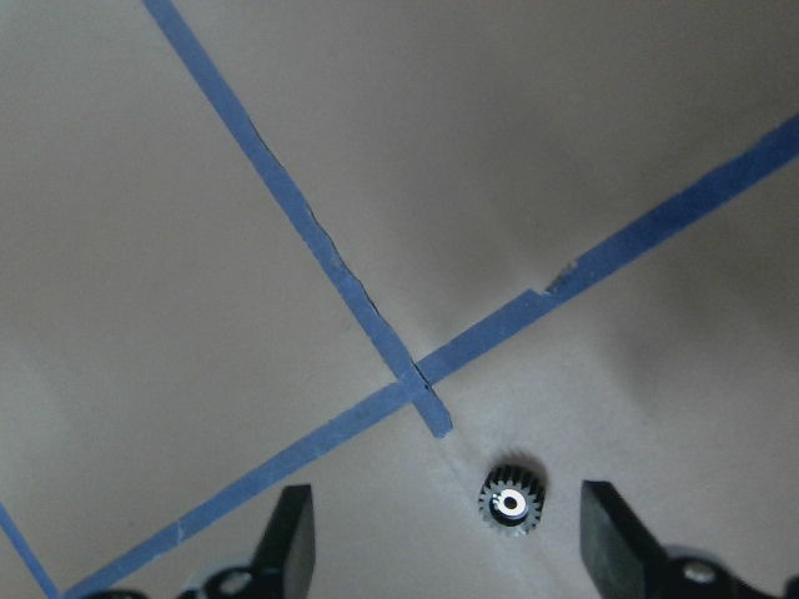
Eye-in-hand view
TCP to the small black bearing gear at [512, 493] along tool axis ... 0.041 meters
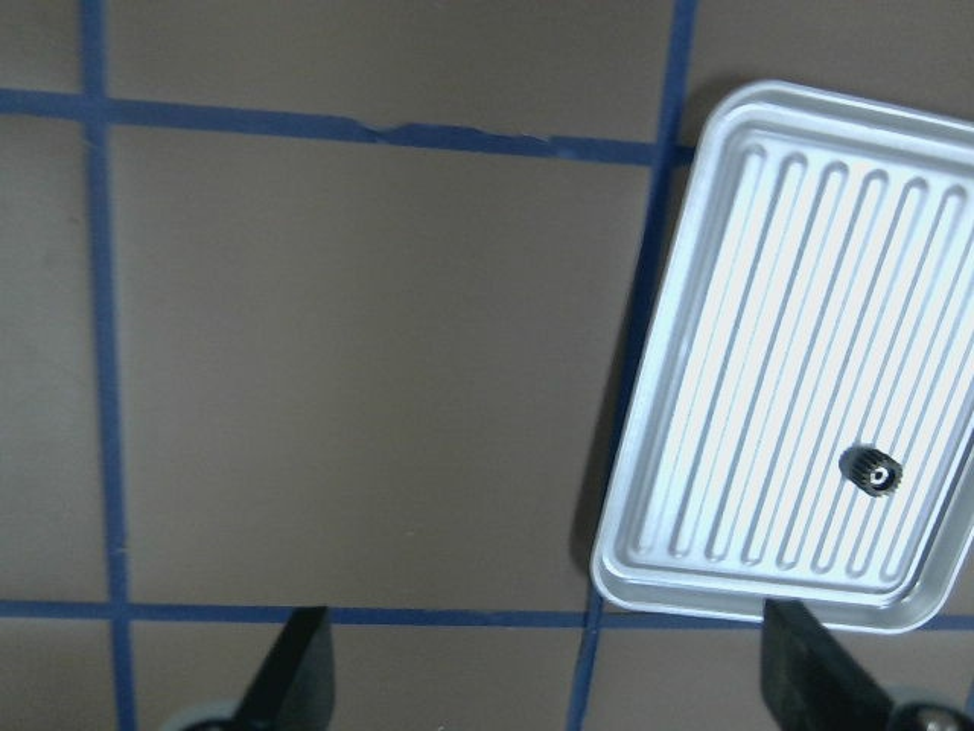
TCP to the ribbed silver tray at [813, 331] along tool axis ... 0.186 meters
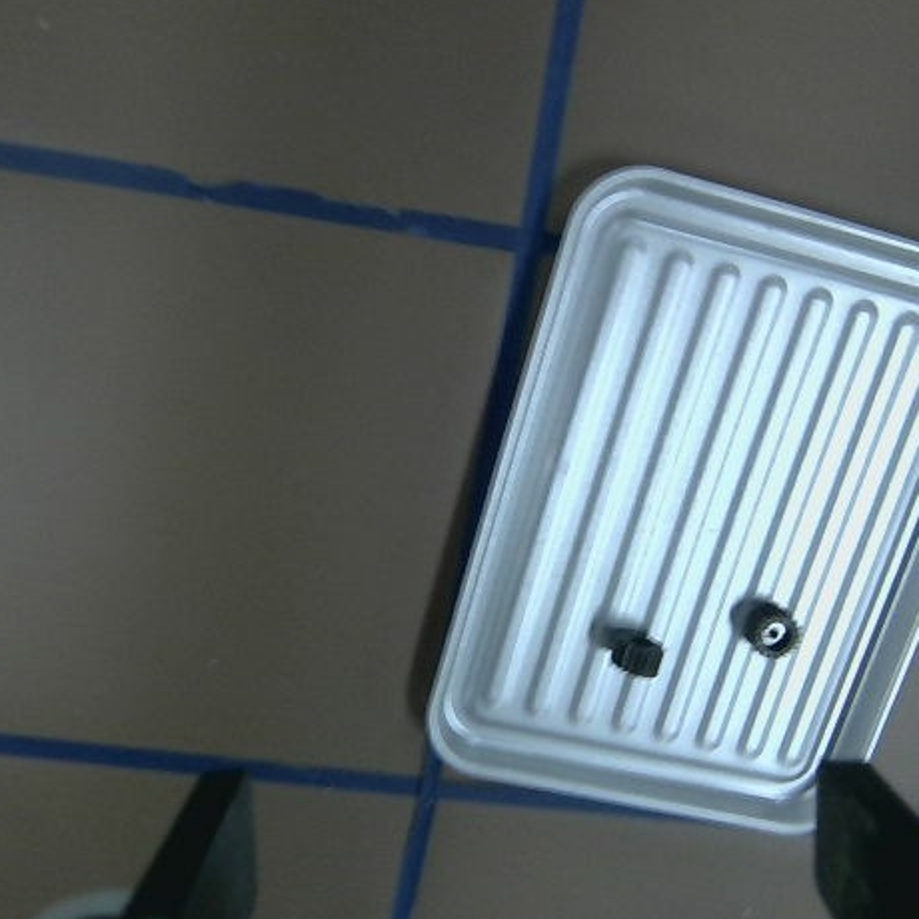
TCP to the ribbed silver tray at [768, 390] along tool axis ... 0.227 meters
